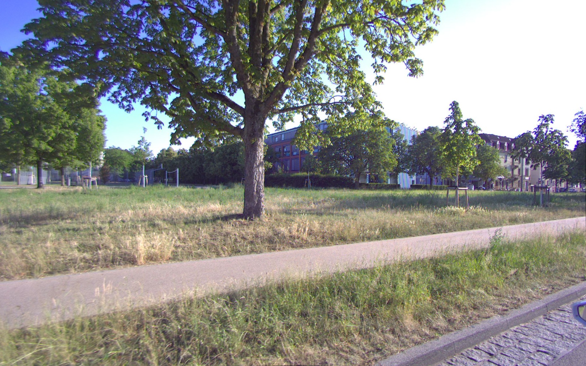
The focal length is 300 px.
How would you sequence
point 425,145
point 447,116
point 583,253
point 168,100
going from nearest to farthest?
point 583,253, point 168,100, point 447,116, point 425,145

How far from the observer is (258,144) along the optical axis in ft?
26.0

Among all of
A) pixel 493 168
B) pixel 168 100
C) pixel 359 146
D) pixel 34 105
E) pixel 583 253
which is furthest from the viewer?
pixel 493 168

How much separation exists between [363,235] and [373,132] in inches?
1301

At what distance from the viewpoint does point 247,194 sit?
7.86 meters

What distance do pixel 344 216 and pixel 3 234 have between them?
712 cm

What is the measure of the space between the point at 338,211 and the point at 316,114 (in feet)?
10.3

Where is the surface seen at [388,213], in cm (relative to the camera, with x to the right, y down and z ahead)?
(293, 86, 941)

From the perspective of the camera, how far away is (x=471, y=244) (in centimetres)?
603

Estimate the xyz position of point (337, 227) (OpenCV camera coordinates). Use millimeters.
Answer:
(1035, 1003, 7420)

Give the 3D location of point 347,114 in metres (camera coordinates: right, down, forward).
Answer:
(1.84, -2.39, 10.53)

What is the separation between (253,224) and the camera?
6.86 m

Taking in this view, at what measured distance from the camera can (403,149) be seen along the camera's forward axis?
2040 inches

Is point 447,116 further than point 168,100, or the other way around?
point 447,116

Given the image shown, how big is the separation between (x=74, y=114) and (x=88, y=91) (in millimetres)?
20369

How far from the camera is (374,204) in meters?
12.3

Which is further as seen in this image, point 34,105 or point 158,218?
point 34,105

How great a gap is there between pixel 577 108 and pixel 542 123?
20.0m

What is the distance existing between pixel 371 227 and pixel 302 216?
1800mm

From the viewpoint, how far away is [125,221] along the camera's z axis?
6510 mm

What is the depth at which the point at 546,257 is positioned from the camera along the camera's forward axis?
580 centimetres

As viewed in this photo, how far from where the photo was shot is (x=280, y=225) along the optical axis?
6.93 m
